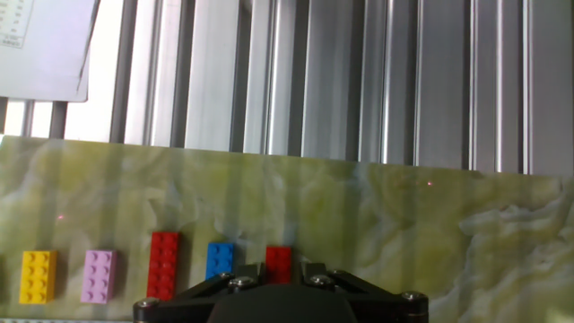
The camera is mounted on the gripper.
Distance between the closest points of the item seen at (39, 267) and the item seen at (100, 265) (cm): 2.0
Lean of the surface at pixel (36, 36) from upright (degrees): 88
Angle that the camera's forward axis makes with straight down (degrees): 6
